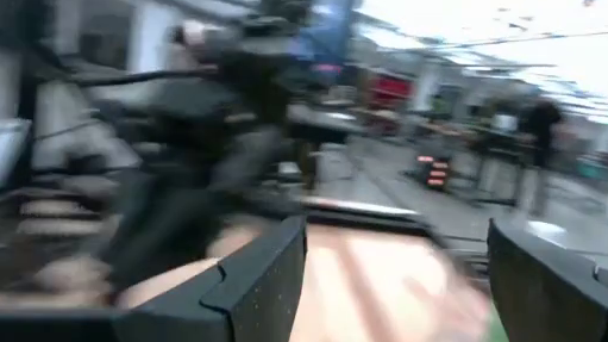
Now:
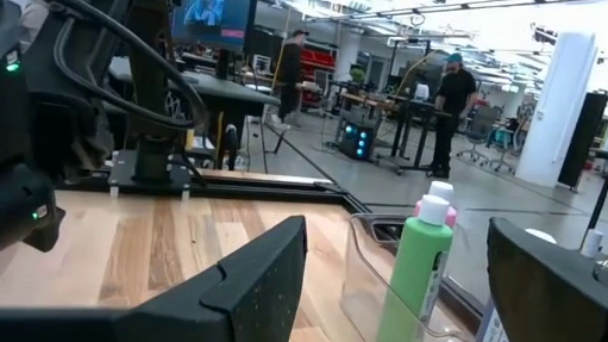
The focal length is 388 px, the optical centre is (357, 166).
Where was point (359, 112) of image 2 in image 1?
[437, 142]
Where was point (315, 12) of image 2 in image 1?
[396, 44]
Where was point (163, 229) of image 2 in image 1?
hidden
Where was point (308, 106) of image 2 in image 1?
[384, 134]
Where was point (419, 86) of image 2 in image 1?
[499, 116]
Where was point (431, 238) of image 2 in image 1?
hidden
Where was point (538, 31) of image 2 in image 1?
out of view
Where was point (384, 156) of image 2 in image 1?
[461, 188]
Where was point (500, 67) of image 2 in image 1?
[587, 97]
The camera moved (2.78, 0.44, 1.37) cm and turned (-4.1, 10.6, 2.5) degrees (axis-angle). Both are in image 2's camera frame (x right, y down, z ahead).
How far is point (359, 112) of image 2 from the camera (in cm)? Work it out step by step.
Match in image 1: (437, 142)
Lens distortion: small
With the camera's turn undone = (437, 142) rotated by (4.1, -10.6, -2.5) degrees = (363, 113)
Disparity in x = 363 - 359 = 4 px, too small to triangulate
Depth by eye ≈ 506.2 cm
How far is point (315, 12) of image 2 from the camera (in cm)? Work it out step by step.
Match in image 1: (396, 44)
Lens distortion: small
With the camera's turn undone = (396, 44) rotated by (4.1, -10.6, -2.5) degrees = (318, 13)
Disparity in x = 318 - 315 = 3 px, too small to triangulate
Depth by eye ≈ 527.1 cm
